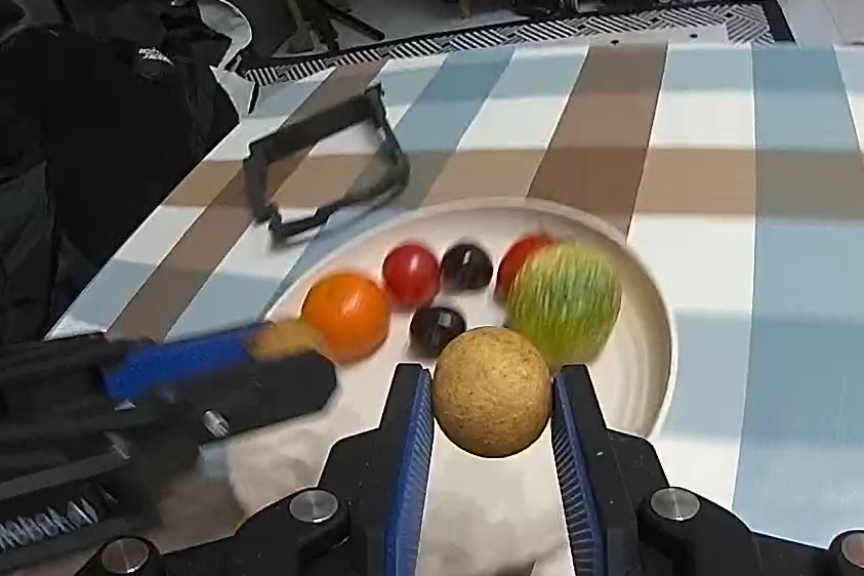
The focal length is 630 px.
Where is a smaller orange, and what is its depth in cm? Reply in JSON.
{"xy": [347, 310], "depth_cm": 29.2}
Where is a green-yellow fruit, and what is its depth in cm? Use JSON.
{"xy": [564, 295], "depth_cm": 25.2}
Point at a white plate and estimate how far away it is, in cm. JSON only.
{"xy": [490, 512], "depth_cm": 23.3}
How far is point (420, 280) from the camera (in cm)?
31.3
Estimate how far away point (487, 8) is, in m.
1.954
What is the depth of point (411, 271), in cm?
31.3
